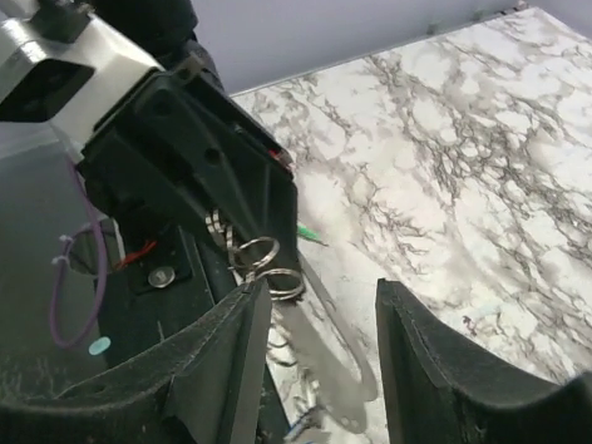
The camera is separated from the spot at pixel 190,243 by 62.0 centimetres.
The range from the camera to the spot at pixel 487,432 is 4.3 centimetres.
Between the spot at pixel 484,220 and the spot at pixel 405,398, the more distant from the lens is the spot at pixel 484,220.
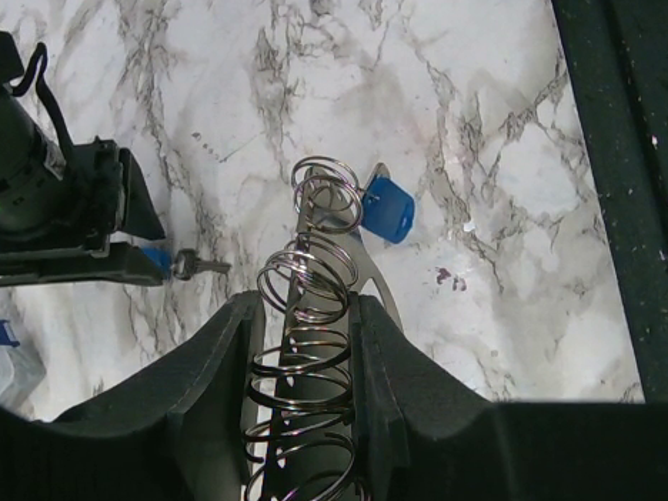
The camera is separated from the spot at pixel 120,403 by 7.7 centimetres.
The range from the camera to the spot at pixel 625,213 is 30.6 centimetres.
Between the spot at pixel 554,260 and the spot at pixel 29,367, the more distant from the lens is the spot at pixel 29,367.
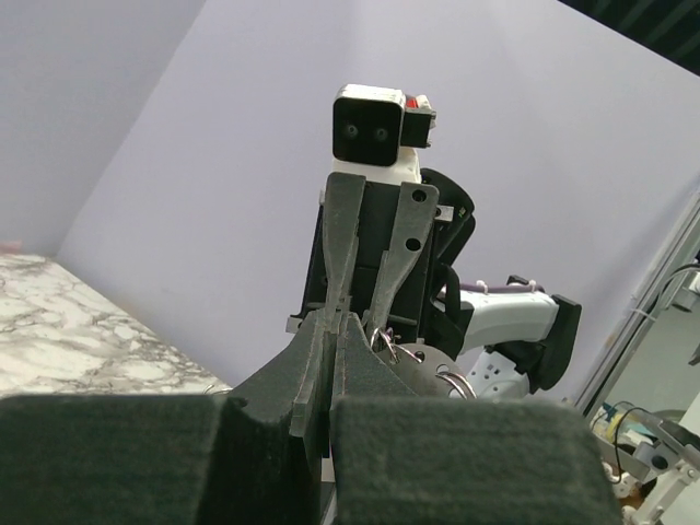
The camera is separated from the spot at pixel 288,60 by 85.3 centimetres.
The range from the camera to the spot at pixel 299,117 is 84.8 centimetres.
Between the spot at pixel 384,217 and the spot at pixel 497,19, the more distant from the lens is the spot at pixel 497,19.
